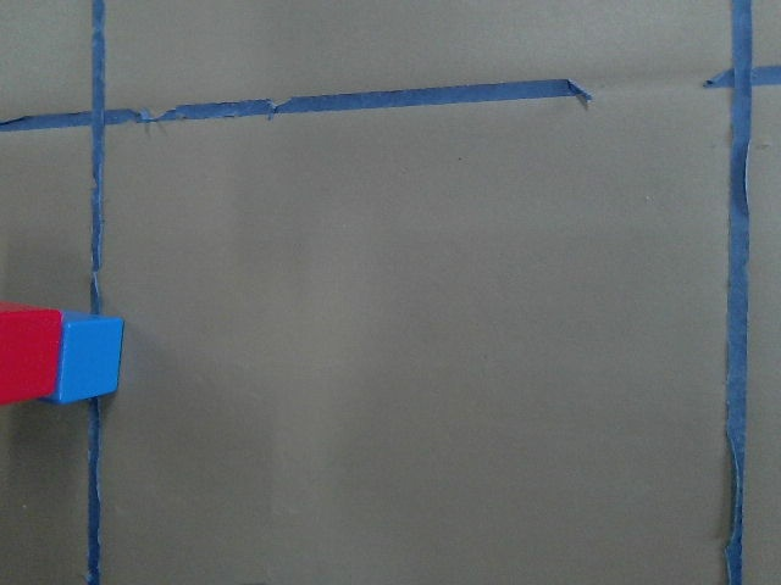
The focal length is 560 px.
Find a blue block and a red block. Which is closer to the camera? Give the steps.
Blue block: at (90, 350), depth ~ 35.1 cm
Red block: at (31, 329), depth ~ 30.8 cm
Comparison: 30.8 < 35.1
Closer to the camera: red block
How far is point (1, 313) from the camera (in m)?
0.293
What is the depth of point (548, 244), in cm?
32.2
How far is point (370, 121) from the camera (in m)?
0.343
